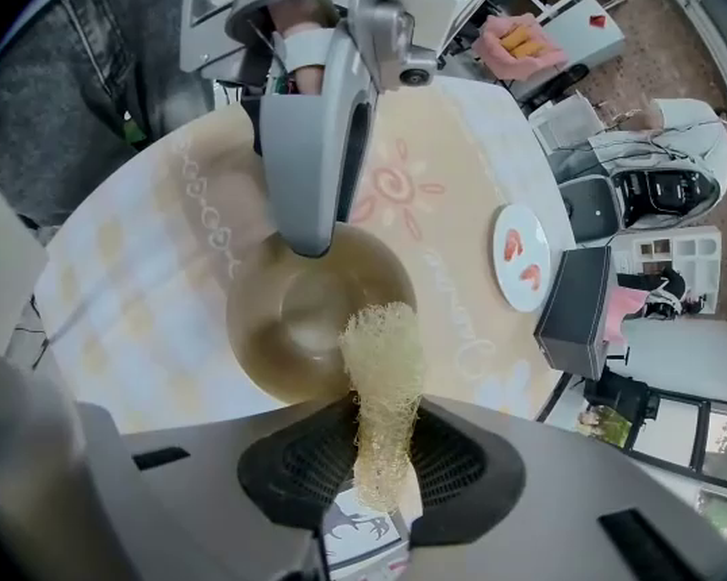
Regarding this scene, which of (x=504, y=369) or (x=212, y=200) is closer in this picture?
(x=212, y=200)

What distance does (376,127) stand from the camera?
0.603ft

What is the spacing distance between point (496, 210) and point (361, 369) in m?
0.273

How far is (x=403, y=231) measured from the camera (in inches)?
7.58

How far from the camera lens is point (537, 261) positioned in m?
0.251

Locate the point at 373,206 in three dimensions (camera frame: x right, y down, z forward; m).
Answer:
(0.009, -0.080, 0.184)

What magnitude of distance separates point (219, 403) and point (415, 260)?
0.224 m

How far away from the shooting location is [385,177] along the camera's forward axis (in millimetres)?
187

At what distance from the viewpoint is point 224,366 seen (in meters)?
0.148

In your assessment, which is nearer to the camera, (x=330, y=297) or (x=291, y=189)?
(x=291, y=189)

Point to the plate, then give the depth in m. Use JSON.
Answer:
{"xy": [522, 260], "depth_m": 0.241}

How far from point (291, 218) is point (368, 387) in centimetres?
8.6

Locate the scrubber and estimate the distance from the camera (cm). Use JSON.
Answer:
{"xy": [384, 392], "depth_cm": 8.3}

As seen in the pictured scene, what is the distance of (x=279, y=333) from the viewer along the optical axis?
14.8 centimetres

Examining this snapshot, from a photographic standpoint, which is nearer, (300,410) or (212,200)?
(300,410)

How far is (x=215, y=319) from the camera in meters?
0.147

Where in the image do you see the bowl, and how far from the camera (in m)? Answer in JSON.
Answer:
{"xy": [287, 326], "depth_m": 0.155}

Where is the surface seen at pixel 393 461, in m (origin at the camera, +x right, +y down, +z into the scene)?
(0.014, 0.088, 0.085)

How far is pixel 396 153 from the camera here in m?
0.190

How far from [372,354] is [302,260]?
0.293ft
